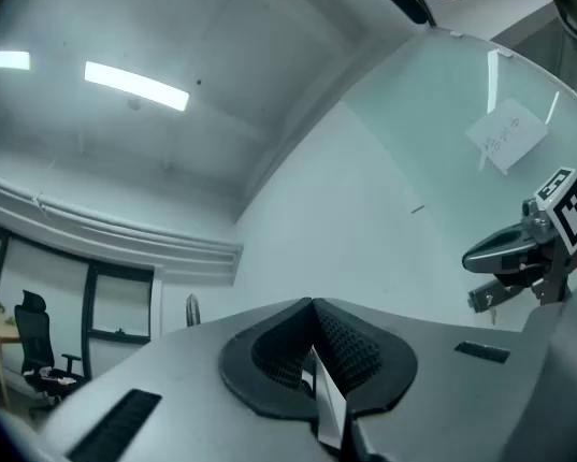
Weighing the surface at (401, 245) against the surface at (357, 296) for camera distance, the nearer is the surface at (401, 245).
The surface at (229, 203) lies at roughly two hundred seventy-two centimetres from the camera.
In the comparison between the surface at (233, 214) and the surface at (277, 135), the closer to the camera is the surface at (277, 135).
